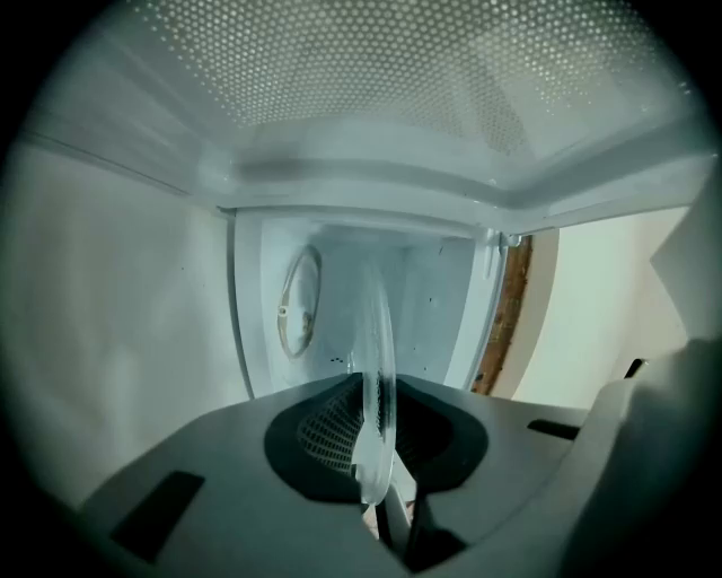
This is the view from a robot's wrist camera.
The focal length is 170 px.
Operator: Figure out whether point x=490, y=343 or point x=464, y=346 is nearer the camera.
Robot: point x=464, y=346
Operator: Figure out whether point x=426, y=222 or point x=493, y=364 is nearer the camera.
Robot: point x=426, y=222
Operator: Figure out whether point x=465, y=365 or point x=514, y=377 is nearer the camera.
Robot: point x=465, y=365
